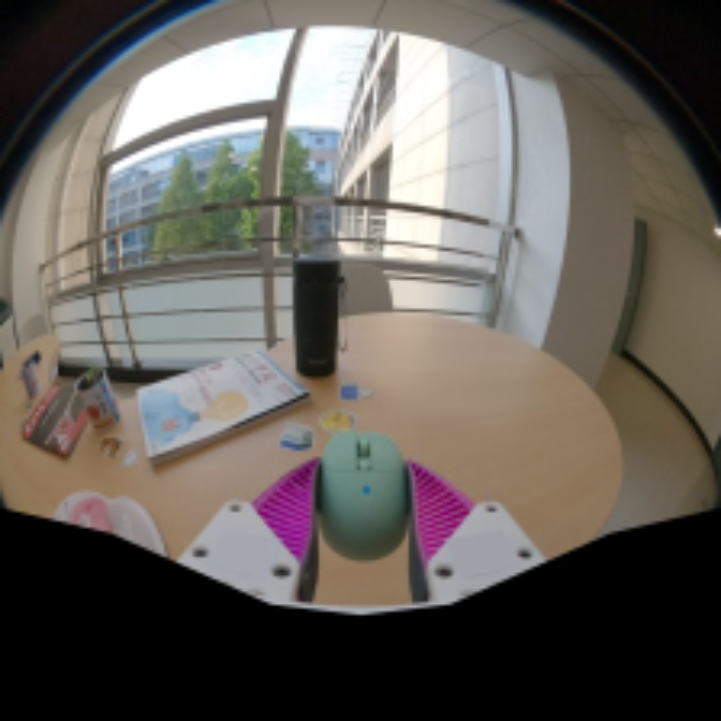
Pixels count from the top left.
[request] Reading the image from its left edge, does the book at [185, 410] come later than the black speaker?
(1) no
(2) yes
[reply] 1
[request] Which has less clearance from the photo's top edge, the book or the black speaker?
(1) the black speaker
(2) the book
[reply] 1
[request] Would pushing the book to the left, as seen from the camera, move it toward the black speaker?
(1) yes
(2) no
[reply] 2
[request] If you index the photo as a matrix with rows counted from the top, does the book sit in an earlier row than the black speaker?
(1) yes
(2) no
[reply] 2
